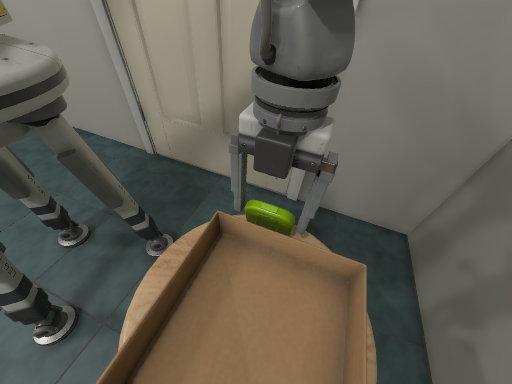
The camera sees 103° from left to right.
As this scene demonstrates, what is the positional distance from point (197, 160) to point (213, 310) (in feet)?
3.097

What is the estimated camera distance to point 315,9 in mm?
112

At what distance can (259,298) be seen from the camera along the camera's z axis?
250mm

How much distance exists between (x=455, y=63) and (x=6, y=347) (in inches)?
53.99

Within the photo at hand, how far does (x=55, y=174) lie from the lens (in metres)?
1.004

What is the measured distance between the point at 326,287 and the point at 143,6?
0.989 meters

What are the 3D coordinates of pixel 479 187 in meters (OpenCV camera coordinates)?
(0.667, -0.013, 0.605)

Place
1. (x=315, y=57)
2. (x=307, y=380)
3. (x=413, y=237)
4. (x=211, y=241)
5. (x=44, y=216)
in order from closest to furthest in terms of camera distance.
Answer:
(x=315, y=57), (x=307, y=380), (x=211, y=241), (x=44, y=216), (x=413, y=237)

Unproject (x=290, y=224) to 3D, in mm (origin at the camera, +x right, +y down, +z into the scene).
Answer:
(44, 42, 261)

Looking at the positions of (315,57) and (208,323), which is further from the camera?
(208,323)

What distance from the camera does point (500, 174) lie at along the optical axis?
553 millimetres

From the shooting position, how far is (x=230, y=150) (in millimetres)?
219

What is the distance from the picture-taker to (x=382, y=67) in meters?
0.558

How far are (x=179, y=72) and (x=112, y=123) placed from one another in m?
0.626

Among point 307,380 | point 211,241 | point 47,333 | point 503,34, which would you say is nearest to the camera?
point 307,380

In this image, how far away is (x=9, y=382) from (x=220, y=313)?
69.9cm

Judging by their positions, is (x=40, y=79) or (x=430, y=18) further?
(x=430, y=18)

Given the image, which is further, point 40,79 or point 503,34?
point 503,34

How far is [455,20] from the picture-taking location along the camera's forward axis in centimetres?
45.8

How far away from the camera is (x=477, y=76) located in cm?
50.2

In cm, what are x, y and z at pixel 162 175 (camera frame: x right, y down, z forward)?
(-48.5, -8.6, 105.2)

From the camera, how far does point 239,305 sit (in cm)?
24.3

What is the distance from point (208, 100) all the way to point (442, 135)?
811mm
